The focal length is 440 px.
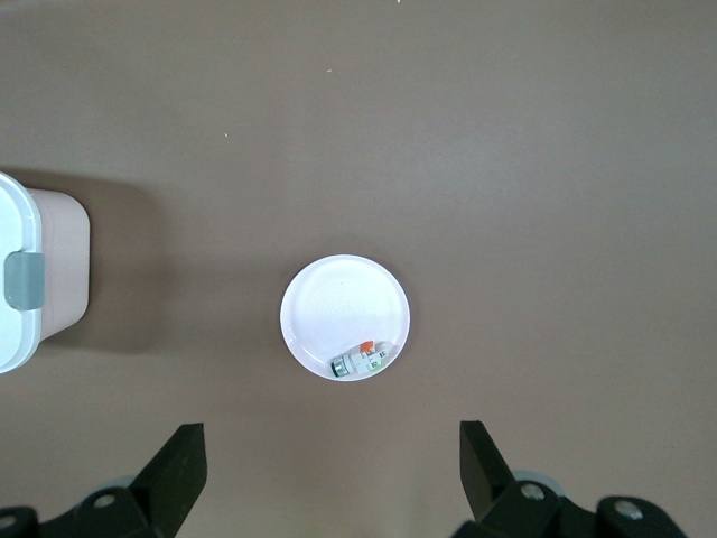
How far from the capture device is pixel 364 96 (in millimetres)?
592

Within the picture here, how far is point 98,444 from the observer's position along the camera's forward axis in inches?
26.60

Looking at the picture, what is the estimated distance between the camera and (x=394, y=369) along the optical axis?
25.34 inches

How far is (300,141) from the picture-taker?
0.603m

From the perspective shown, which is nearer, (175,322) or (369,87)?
(369,87)

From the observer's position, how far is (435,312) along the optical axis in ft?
2.067

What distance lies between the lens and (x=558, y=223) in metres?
0.607

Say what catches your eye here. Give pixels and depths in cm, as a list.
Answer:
- pink-white plate (337, 296): 62.8 cm

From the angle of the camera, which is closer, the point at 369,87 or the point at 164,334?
the point at 369,87

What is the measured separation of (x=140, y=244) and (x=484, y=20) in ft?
1.877

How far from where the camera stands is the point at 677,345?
625mm

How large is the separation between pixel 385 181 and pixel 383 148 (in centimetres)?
4.5

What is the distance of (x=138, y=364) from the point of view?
2.150 feet

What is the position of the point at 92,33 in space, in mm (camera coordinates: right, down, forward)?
(-370, -327, 591)

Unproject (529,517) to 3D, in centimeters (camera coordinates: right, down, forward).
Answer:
(3.7, 5.5, 9.5)

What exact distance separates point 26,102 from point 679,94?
900mm

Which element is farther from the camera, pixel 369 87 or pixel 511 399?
pixel 511 399

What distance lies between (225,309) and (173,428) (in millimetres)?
210
